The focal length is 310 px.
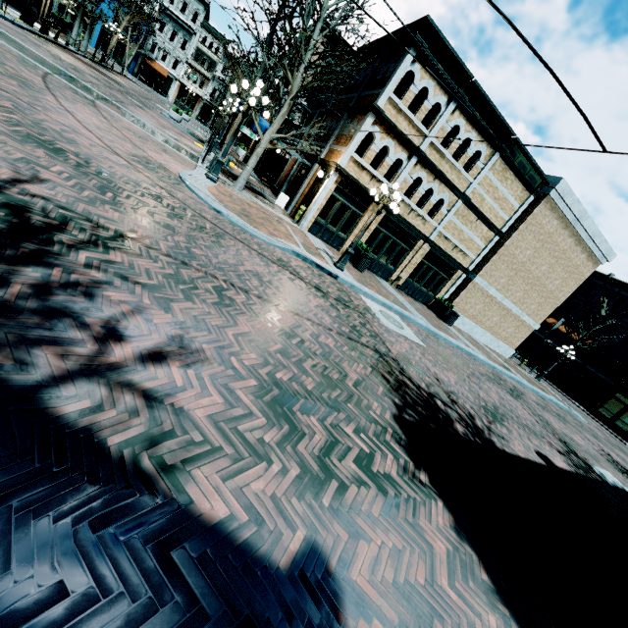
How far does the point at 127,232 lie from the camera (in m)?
4.62

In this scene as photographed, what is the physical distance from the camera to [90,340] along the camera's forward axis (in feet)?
8.59

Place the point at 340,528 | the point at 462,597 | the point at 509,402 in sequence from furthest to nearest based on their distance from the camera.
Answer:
the point at 509,402
the point at 462,597
the point at 340,528

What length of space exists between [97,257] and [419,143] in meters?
15.8

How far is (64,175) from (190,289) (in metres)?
3.00

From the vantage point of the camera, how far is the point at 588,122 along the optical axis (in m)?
4.74

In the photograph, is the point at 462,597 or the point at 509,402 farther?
the point at 509,402

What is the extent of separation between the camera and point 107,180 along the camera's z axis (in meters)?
5.91

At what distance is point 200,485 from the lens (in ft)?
7.06

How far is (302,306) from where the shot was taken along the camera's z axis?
6.48 m

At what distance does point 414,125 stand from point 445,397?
1328cm

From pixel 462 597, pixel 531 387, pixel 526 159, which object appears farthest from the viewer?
pixel 531 387

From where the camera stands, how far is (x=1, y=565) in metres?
1.35

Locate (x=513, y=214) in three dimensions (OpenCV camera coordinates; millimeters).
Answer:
(11934, -5952, 18766)

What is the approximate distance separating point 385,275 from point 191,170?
11756 millimetres

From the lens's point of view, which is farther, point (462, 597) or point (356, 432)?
point (356, 432)

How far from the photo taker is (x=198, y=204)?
8.41 meters

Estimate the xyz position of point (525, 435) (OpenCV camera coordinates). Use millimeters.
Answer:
(5856, 3356, 8695)

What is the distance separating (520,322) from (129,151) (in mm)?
26730

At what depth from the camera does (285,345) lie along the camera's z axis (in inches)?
180

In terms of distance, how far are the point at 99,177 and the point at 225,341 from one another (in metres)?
4.55

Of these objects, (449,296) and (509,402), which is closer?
(509,402)

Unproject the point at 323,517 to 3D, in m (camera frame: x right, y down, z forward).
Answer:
(0.07, 1.64, 2.52)
